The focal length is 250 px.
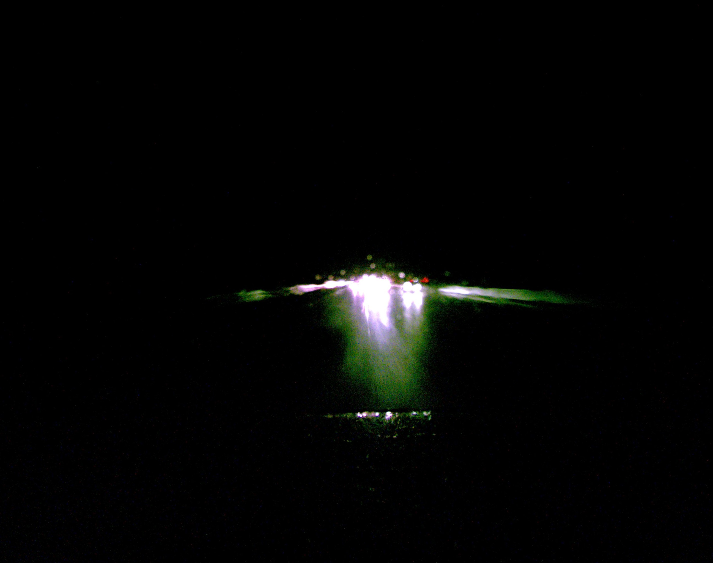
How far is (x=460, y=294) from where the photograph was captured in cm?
2347

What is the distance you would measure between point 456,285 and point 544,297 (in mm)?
13174

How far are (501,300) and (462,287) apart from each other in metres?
7.02

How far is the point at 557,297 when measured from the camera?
1186cm

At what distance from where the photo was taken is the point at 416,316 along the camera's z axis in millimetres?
11184

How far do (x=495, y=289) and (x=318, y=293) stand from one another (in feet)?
68.5

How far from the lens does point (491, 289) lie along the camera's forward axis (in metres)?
18.0

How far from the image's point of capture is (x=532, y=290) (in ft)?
46.6

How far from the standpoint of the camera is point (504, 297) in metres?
16.3

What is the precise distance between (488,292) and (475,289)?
2144 millimetres

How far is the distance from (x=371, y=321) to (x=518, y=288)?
35.2 feet

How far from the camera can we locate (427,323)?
31.2 ft

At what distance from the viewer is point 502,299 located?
16552 millimetres

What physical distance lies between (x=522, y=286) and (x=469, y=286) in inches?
290

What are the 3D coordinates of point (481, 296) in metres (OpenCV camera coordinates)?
(9.53, 0.92, 19.37)

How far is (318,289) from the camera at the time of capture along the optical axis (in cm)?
3786

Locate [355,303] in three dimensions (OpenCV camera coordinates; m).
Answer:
(-0.18, 1.41, 18.43)

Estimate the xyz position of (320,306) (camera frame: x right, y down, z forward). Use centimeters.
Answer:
(-245, 149, 1648)

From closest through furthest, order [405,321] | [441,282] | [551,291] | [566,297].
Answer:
[405,321], [566,297], [551,291], [441,282]

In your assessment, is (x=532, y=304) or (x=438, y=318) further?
(x=532, y=304)

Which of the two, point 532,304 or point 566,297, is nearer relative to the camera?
point 566,297

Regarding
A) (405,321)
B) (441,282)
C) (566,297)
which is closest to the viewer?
(405,321)
